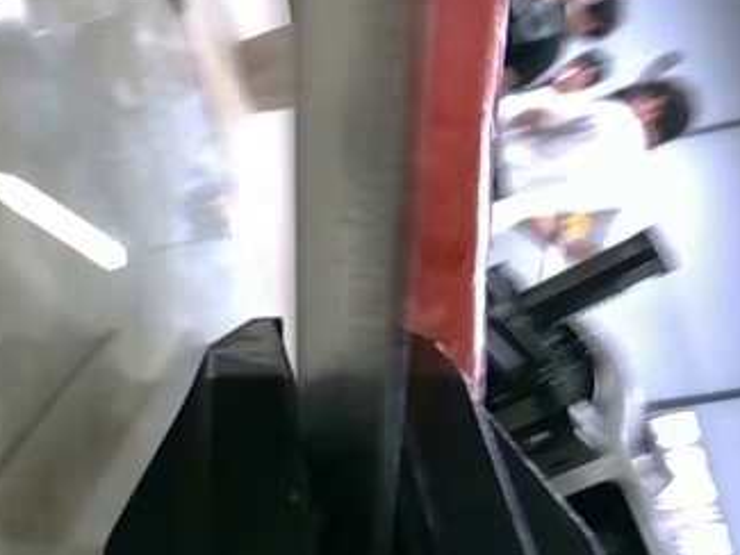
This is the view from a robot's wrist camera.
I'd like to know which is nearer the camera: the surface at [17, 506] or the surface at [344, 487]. the surface at [344, 487]
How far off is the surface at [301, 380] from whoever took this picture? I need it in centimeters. 6.8cm
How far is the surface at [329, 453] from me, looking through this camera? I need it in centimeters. 6.8cm
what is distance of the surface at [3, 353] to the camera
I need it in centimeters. 19.5cm
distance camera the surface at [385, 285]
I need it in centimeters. 6.6cm
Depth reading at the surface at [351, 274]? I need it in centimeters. 6.5cm
